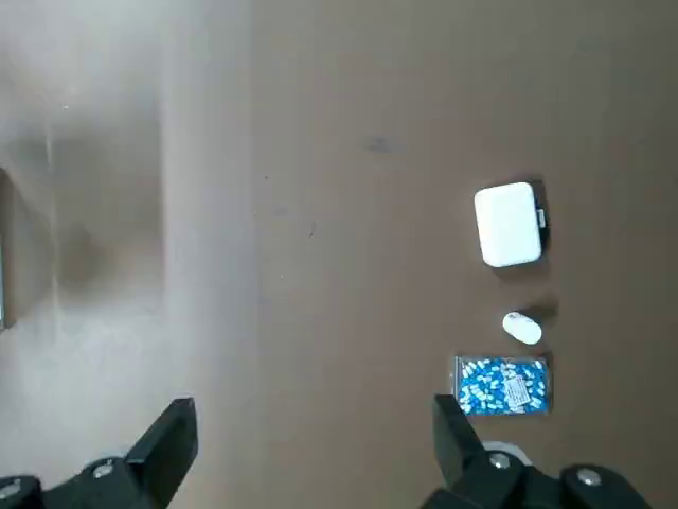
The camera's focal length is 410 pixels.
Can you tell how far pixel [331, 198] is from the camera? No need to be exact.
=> Estimated at 58 centimeters.
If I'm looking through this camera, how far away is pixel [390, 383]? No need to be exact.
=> 60 centimeters or so.
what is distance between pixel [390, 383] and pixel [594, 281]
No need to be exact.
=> Roughly 33 centimeters.
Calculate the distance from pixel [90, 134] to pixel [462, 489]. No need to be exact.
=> Roughly 66 centimeters.
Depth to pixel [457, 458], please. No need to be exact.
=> Its depth is about 11 centimeters.
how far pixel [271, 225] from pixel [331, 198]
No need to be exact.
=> I get 9 centimeters.
